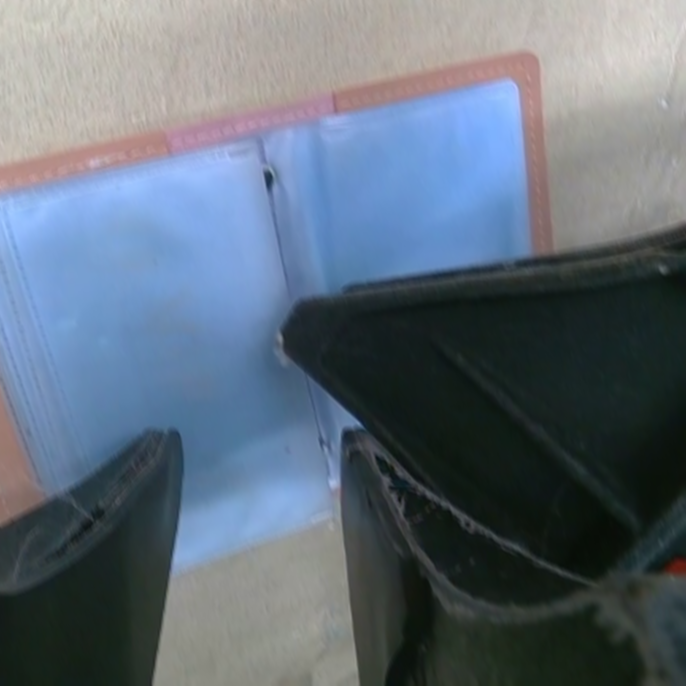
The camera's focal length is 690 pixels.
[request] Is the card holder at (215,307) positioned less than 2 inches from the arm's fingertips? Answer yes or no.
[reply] yes
